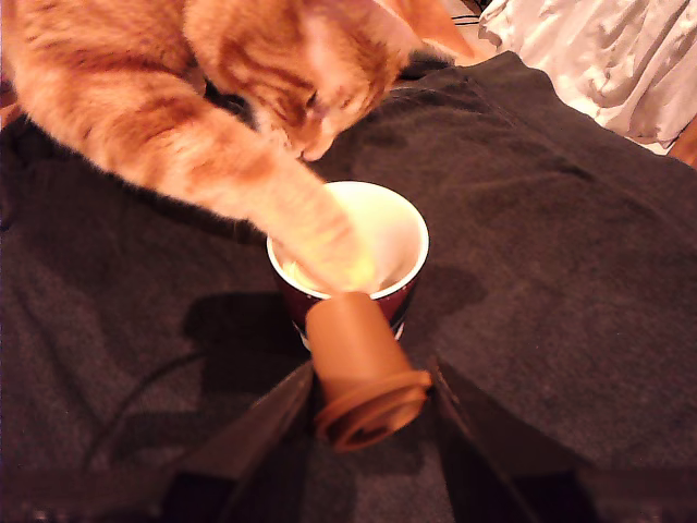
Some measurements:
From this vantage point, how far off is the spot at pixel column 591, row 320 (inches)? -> About 12 inches.
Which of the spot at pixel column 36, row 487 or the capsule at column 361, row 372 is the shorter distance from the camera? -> That's the spot at pixel column 36, row 487.
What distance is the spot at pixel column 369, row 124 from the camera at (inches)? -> Close to 17 inches.
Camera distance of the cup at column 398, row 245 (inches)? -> I'd say 11 inches.
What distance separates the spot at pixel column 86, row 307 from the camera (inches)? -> I'd say 12 inches.
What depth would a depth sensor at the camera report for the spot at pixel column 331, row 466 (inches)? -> 10 inches.
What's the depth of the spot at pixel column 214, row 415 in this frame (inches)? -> About 11 inches.
